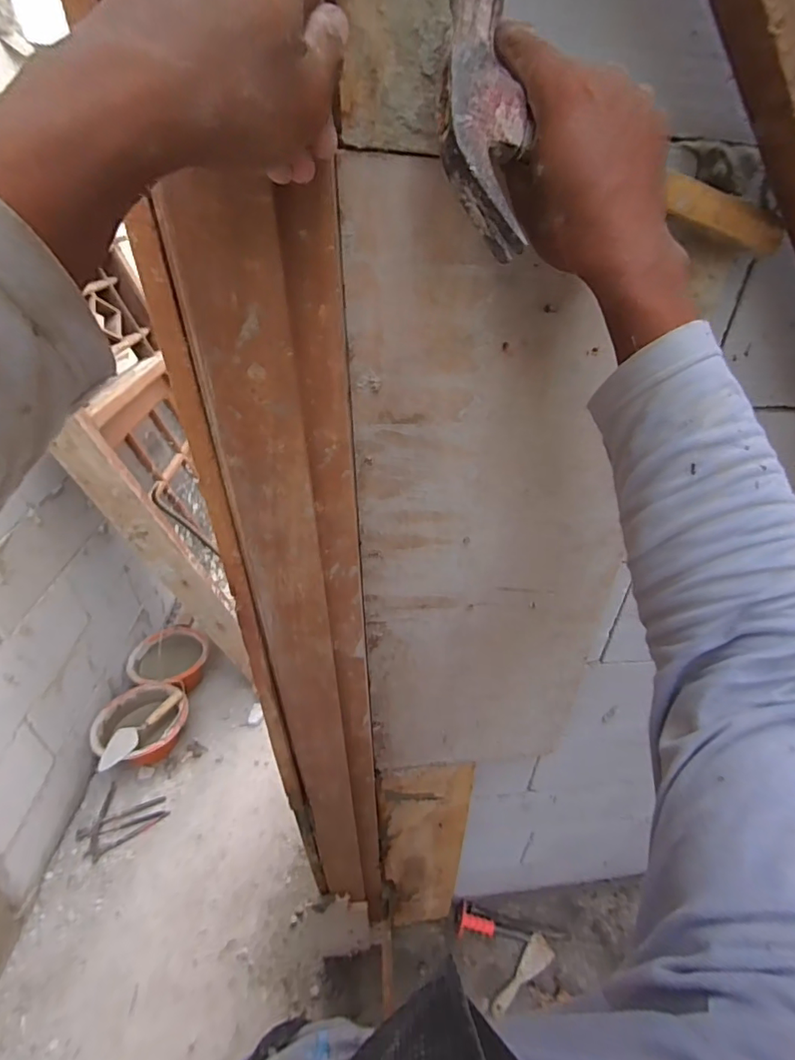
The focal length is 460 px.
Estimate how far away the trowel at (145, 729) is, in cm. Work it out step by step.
Edge pixels: (90, 741), (187, 705)
True size across the view ≈ 32.9 cm
Size in the image = sqrt((187 - 90)^2 + (741 - 705)^2) = 103 px
Distance from the camera = focal length * true size / size in the image = 460 * 32.9 / 103 = 146.9 cm
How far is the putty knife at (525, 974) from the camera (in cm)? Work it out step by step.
Edge pixels: (543, 935), (495, 1017)
True size across the view ≈ 24.9 cm
Size in the image = sqrt((543 - 495)^2 + (1017 - 935)^2) = 95 px
Distance from the camera = focal length * true size / size in the image = 460 * 24.9 / 95 = 120.6 cm
